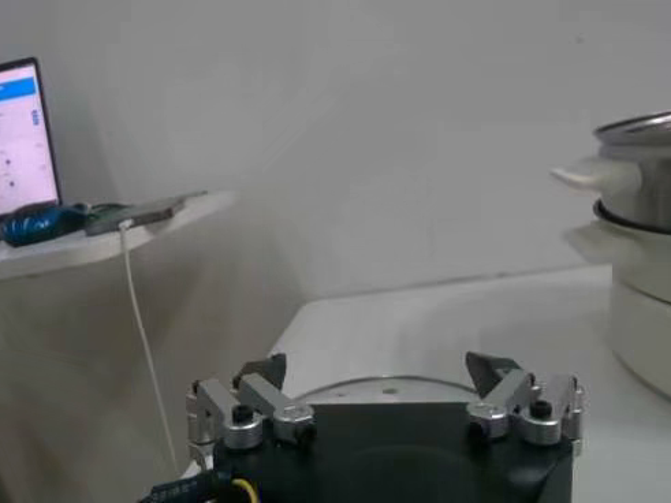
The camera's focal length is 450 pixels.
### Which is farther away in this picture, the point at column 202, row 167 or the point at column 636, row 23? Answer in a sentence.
Comparing how far the point at column 202, row 167 and the point at column 636, row 23 are from the camera, the farther is the point at column 202, row 167.

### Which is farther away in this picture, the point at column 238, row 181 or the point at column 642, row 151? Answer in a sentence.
Comparing how far the point at column 238, row 181 and the point at column 642, row 151 are from the camera, the farther is the point at column 238, row 181.

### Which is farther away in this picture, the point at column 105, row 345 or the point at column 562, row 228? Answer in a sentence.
Comparing how far the point at column 105, row 345 and the point at column 562, row 228 are from the camera, the farther is the point at column 105, row 345.

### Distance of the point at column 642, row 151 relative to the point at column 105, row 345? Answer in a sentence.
The Euclidean distance from the point at column 105, row 345 to the point at column 642, row 151 measures 94.6 centimetres.

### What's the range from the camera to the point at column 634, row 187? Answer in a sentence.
Seen from the camera, the point at column 634, row 187 lies at a depth of 32.1 centimetres.

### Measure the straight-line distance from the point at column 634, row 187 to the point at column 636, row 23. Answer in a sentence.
The distance from the point at column 634, row 187 to the point at column 636, row 23 is 40.4 centimetres.

